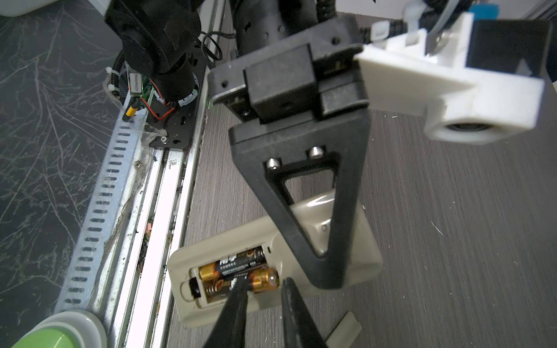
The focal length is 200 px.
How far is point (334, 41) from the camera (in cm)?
7.3
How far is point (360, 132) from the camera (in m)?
0.08
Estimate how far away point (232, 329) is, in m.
0.06
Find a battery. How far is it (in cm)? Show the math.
Pixel: (238, 262)
Endpoints: (200, 277), (263, 253)
Apparent size = sqrt((263 - 200)^2 + (277 - 253)^2) = 67 px
Actual size ≈ 4.3 cm
Distance from the camera = focal length * actual size / apparent size = 200 * 4.3 / 67 = 12.8 cm
